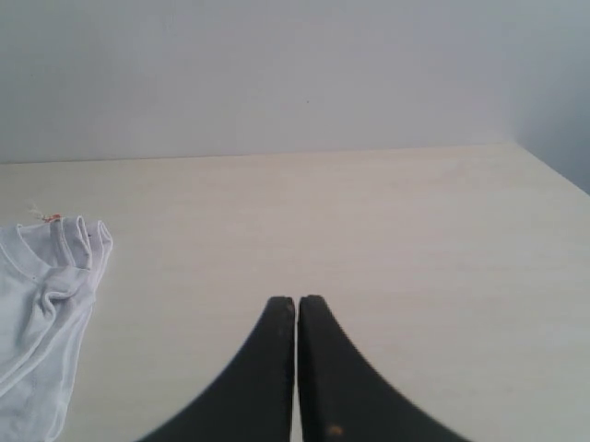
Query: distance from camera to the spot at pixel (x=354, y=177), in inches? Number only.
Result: 25
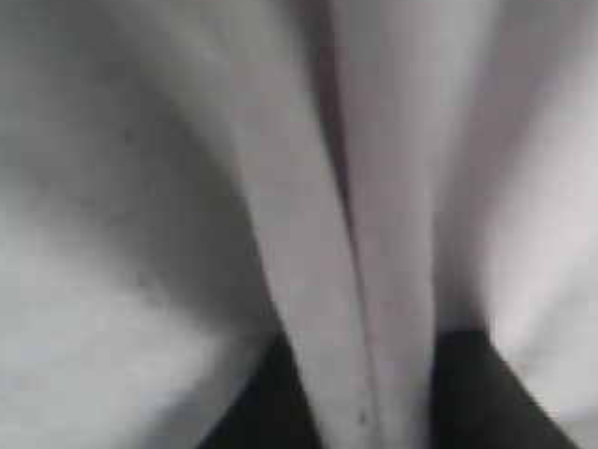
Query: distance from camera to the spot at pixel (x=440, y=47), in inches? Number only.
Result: 4
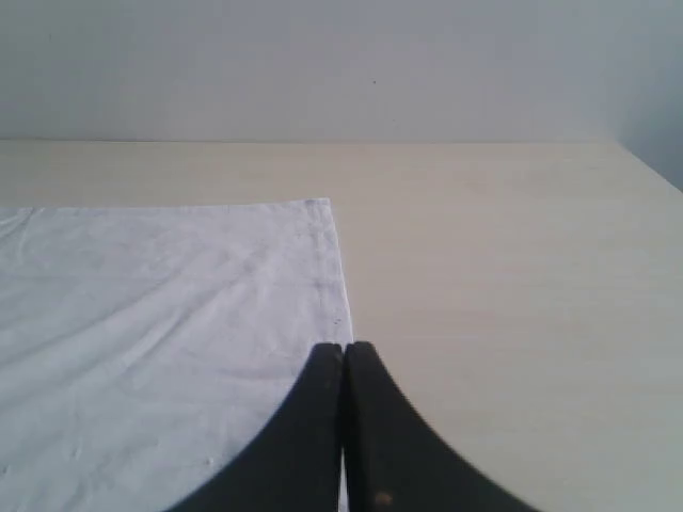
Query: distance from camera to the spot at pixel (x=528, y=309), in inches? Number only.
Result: 16
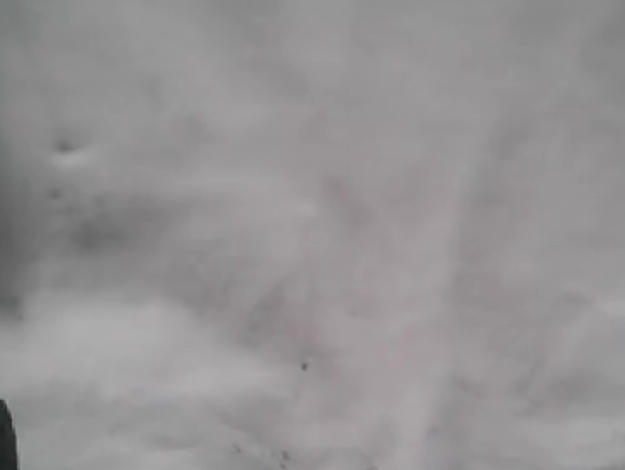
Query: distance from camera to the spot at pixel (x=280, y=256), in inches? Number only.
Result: 5
